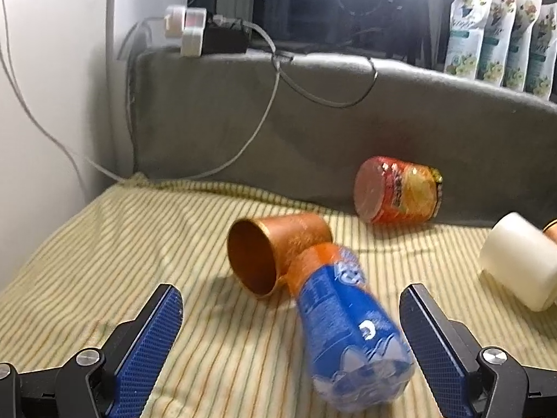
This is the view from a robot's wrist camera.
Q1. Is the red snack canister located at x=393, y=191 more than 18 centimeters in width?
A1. no

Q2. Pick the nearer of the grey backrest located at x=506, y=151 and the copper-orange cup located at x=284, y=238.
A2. the copper-orange cup

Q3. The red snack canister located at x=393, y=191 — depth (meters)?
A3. 0.387 meters

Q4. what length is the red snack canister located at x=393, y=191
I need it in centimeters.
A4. 11.6 centimeters

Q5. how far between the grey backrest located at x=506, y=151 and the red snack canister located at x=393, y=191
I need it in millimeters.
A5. 227 millimeters

